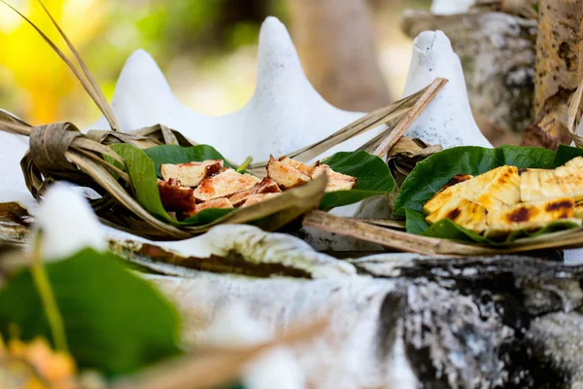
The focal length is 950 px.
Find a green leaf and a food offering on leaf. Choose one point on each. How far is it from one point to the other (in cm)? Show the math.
Green leaf: pixel (462, 165), depth: about 87.5 cm
Food offering on leaf: pixel (235, 184), depth: about 86.8 cm
Difference across the image: about 21.1 cm
Depth difference = 87.5 - 86.8 = 0.7 cm
Total distance = sqrt(difference across the image^2 + depth difference^2) = sqrt(21.1^2 + 0.7^2) = 21.1 cm
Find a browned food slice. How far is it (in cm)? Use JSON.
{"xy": [530, 215], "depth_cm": 73.5}
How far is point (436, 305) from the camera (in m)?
0.648
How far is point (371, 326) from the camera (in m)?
0.638
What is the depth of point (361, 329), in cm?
63.7
